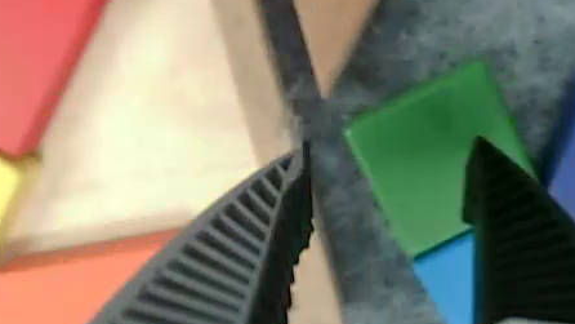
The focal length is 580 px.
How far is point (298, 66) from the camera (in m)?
0.141
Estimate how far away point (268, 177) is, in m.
0.115
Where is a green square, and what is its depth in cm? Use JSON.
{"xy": [411, 143], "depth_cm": 13.3}
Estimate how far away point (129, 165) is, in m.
0.144
